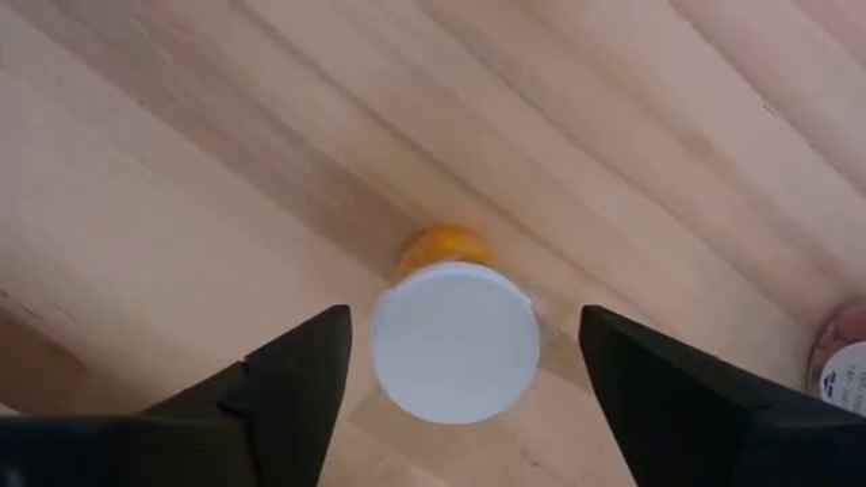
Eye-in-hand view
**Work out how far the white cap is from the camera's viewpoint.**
I'd say 118 mm.

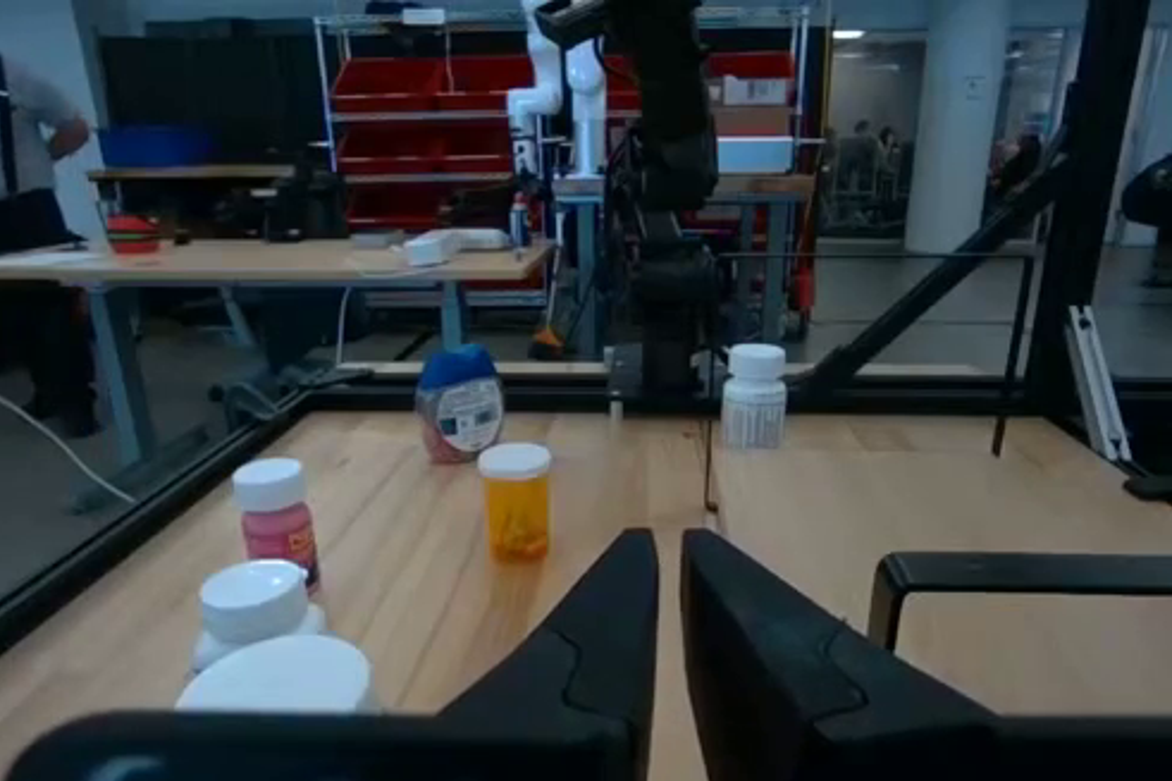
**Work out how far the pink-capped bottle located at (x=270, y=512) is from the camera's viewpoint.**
I'd say 434 mm.

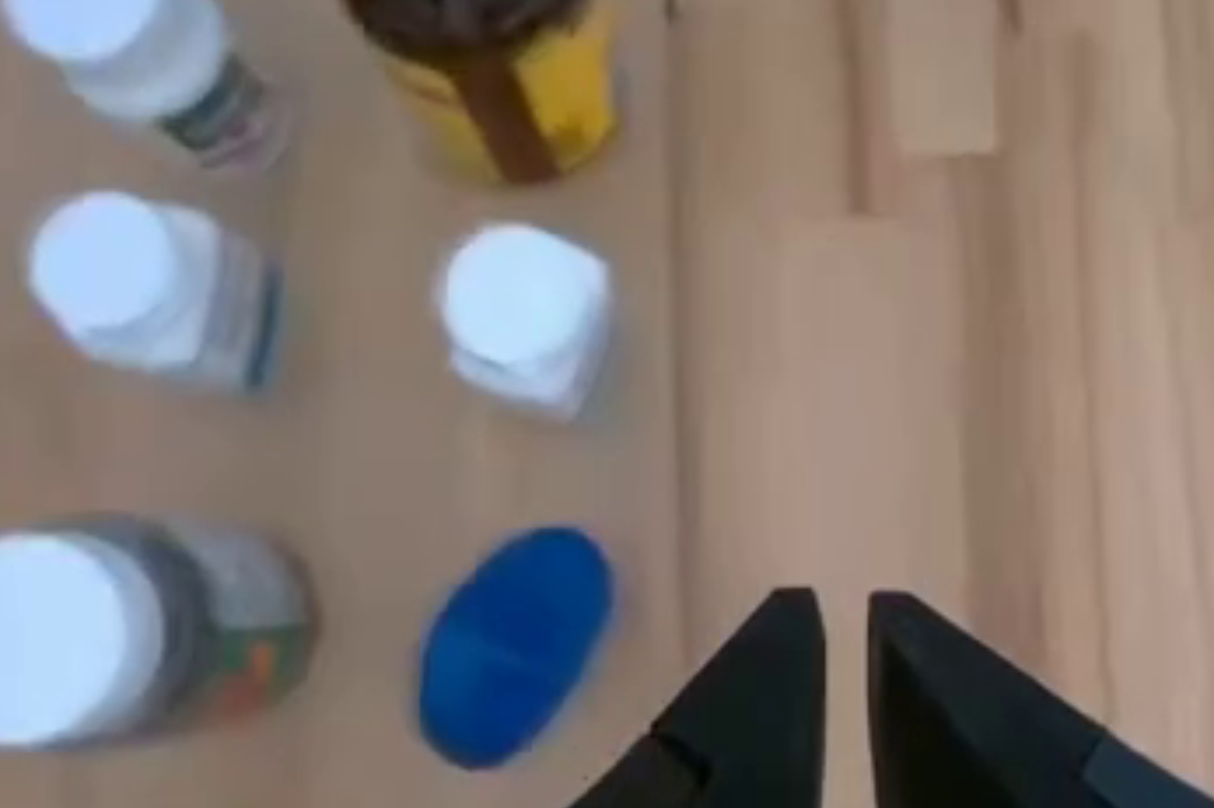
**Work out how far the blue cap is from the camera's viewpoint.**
I'd say 298 mm.

